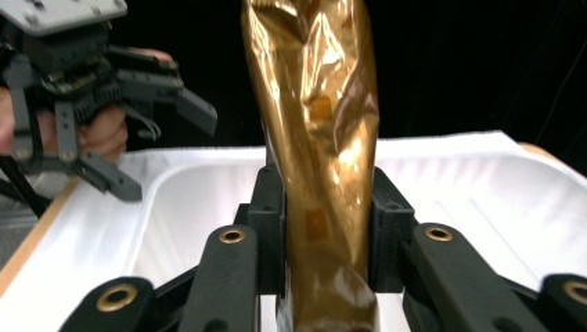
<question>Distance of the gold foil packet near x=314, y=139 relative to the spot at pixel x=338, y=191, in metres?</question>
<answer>0.015 m</answer>
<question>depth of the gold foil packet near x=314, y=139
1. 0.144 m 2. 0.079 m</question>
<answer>2.</answer>
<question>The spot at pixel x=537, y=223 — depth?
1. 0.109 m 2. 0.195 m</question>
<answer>2.</answer>
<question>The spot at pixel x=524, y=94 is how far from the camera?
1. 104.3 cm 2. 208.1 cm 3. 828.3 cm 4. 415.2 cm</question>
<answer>1.</answer>
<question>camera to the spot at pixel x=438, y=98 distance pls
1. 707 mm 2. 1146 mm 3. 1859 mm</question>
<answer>2.</answer>
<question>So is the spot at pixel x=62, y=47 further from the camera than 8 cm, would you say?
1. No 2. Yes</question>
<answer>2.</answer>
